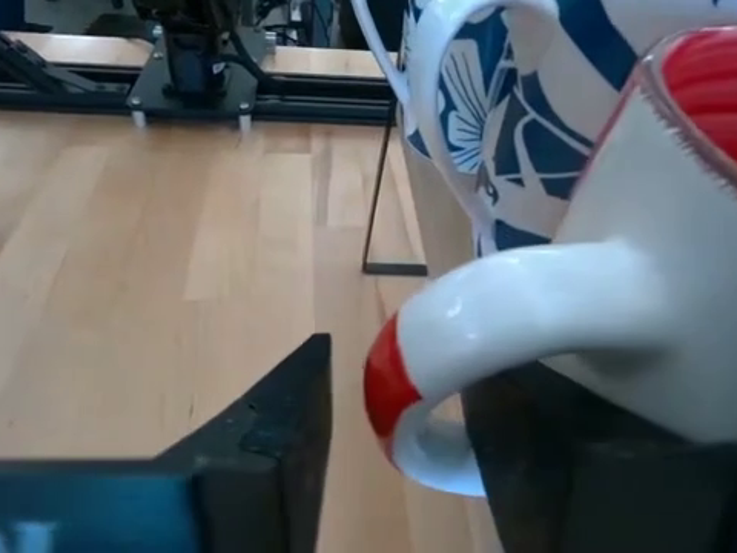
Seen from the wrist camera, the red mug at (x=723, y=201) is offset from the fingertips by 3cm to the right.
